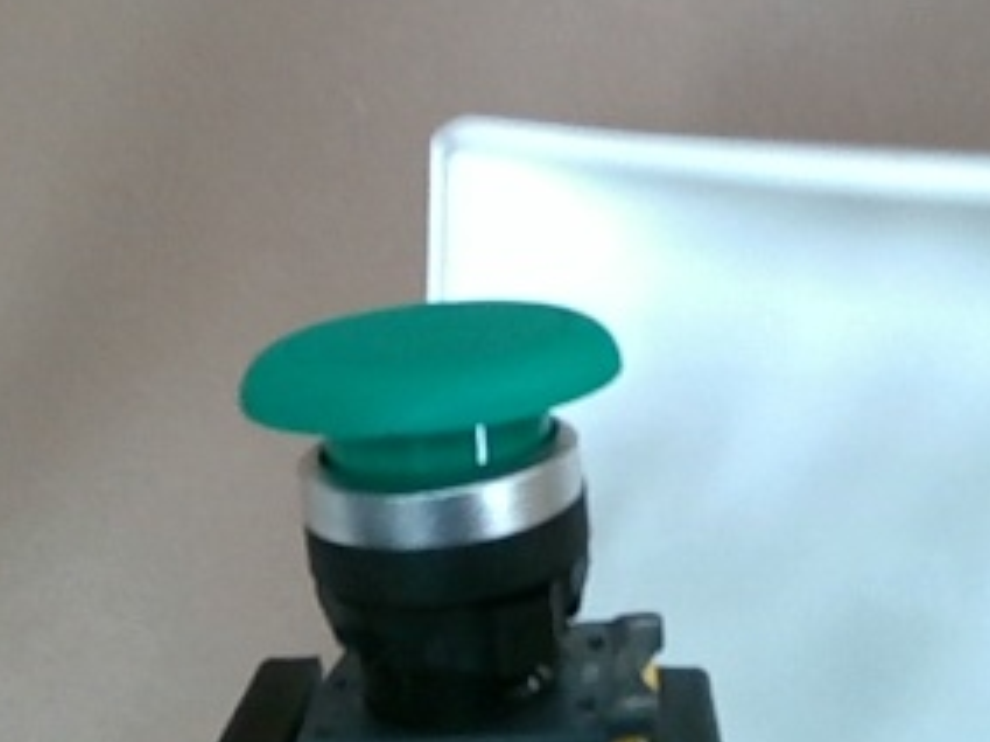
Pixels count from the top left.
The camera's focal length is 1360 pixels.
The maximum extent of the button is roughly 0.035m.
